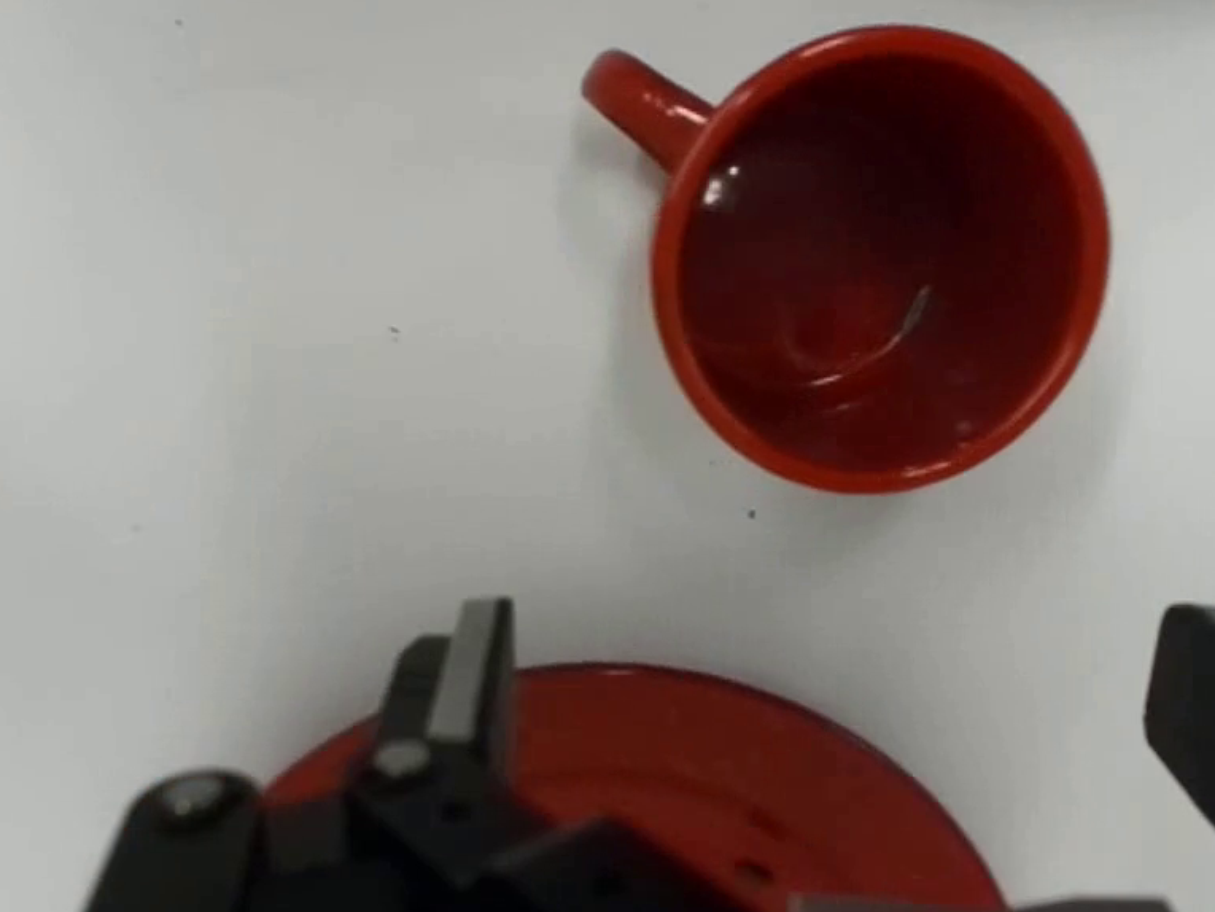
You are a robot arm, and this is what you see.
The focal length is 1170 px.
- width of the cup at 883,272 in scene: 9.0 cm
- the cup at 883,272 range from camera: 30.6 cm
